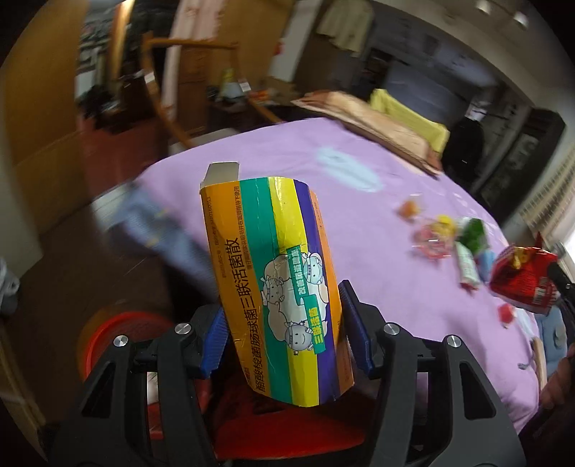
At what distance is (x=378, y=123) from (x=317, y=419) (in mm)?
842

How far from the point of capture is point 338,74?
2.139m

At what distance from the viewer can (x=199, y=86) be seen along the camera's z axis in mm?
774

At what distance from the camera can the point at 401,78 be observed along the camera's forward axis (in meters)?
3.548

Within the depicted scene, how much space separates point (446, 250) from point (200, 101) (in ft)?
3.463

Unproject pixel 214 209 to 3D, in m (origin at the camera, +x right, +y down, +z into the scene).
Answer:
(-0.032, -0.009, 0.091)

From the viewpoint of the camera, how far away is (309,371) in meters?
0.079

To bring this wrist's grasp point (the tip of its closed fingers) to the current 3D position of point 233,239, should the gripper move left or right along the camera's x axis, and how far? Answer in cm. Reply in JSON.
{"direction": "left", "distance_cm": 2.3}

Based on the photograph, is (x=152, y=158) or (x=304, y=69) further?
(x=304, y=69)

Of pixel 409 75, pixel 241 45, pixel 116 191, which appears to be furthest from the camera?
pixel 409 75

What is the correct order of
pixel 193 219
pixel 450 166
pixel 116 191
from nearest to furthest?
1. pixel 193 219
2. pixel 116 191
3. pixel 450 166

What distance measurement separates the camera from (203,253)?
19.7cm

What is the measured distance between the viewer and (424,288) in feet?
0.809

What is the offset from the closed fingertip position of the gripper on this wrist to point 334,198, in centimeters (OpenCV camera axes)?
(6.8, -8.2, 19.3)

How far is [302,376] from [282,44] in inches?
112.89

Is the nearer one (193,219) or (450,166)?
(193,219)

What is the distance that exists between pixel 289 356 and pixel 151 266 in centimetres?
109.5

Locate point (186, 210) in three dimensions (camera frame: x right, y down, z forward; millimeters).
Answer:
(-103, -19, 206)

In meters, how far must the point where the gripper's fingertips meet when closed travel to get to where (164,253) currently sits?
0.139

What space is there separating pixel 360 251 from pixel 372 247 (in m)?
0.026

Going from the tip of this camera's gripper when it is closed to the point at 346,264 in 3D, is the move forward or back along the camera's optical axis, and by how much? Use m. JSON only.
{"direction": "forward", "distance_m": 0.098}

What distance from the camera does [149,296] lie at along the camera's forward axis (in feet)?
2.690

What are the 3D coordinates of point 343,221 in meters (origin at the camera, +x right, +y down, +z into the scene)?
(0.072, -0.011, 0.286)

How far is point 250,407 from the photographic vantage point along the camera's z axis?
27.8 centimetres

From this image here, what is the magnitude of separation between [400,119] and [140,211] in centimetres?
147.9

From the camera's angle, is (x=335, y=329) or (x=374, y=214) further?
(x=374, y=214)

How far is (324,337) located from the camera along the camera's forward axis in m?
0.083
